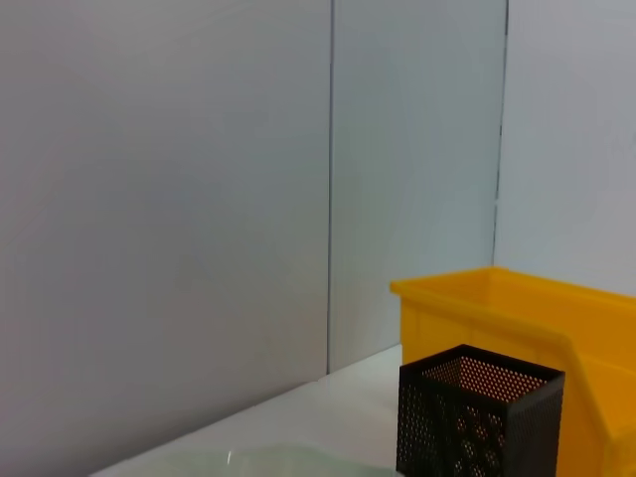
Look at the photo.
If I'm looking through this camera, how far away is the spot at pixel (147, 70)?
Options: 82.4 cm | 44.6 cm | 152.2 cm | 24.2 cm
44.6 cm
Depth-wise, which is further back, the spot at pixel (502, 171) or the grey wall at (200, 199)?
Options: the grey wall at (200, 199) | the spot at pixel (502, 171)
the spot at pixel (502, 171)
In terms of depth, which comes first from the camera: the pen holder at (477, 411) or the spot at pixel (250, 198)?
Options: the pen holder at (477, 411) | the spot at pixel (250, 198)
the pen holder at (477, 411)
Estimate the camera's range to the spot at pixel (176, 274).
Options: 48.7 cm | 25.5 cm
48.7 cm
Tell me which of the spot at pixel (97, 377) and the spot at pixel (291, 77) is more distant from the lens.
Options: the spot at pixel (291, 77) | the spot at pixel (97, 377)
the spot at pixel (291, 77)
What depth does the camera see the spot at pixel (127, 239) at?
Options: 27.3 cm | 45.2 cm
45.2 cm
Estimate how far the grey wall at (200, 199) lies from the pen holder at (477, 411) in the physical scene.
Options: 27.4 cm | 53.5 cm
27.4 cm
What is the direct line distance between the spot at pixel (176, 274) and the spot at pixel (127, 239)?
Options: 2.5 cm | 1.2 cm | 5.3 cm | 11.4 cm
5.3 cm
